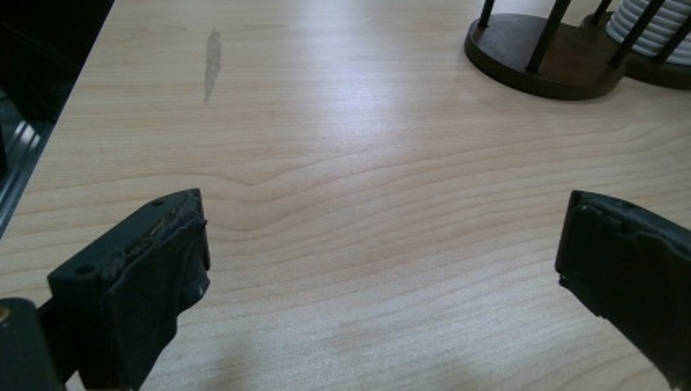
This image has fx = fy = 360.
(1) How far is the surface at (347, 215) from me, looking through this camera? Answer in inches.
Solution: Depth: 6 inches.
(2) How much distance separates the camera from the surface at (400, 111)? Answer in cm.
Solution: It's about 20 centimetres away.
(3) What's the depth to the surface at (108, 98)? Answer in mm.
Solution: It's about 190 millimetres away.
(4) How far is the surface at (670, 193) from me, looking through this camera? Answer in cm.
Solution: I'd say 17 centimetres.
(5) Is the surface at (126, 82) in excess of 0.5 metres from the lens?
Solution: No
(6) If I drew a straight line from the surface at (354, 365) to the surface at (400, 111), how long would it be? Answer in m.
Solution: It comes to 0.14 metres.
